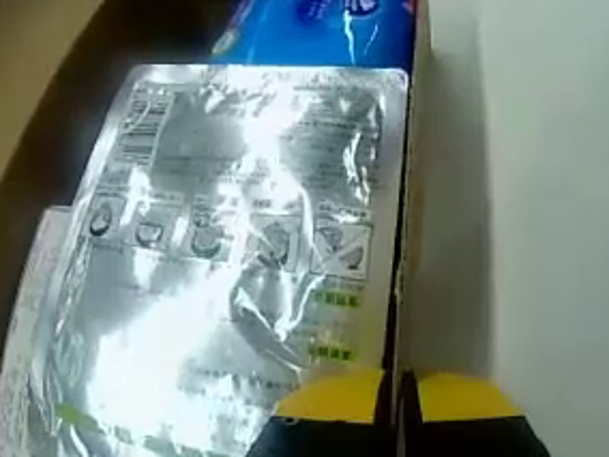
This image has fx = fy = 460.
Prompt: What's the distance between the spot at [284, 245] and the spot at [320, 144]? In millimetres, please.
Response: About 36 mm.

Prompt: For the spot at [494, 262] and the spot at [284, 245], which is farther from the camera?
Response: The spot at [494, 262] is farther.

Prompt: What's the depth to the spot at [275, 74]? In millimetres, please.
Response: The camera is 162 mm from the spot at [275, 74].

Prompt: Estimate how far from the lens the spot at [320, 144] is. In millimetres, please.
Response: Somewhere near 147 mm.

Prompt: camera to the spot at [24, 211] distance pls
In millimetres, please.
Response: Around 159 mm.

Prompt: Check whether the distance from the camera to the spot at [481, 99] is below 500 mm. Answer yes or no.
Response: yes

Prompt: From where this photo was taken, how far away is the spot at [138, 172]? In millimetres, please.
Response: I'd say 154 mm.

